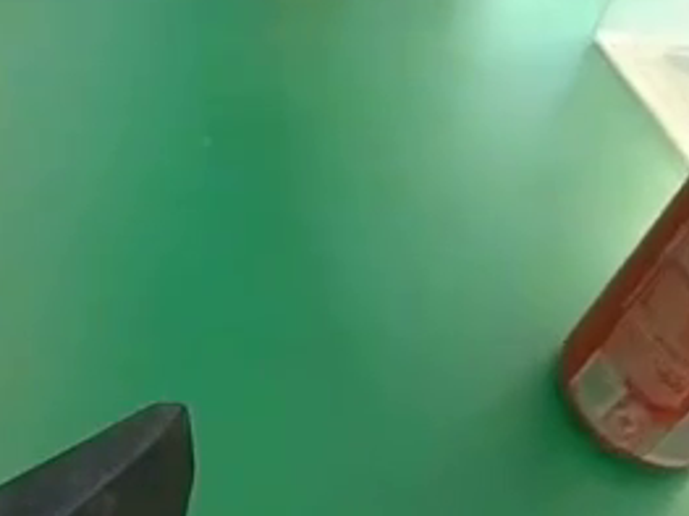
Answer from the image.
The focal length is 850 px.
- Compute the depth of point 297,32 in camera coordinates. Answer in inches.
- Point 297,32 sits about 15.9 inches away.
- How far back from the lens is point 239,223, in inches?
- Roughly 12.2 inches.
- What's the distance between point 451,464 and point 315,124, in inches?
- Roughly 6.4 inches.
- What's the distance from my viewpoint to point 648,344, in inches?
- 10.0 inches, roughly.
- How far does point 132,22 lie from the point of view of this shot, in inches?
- Approximately 14.7 inches.
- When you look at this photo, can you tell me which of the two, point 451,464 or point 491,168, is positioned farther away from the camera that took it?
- Farther: point 491,168
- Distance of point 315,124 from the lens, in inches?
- 14.2 inches from the camera.
